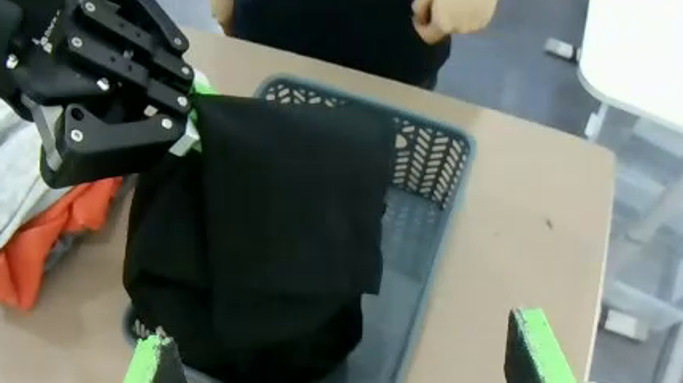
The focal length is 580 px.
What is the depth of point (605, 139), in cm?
175.2
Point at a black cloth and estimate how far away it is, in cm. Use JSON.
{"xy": [254, 258], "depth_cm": 28.1}
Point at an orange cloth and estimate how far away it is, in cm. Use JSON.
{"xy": [3, 277], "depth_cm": 50.1}
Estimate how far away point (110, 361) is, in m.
0.526
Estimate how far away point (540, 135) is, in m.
0.705
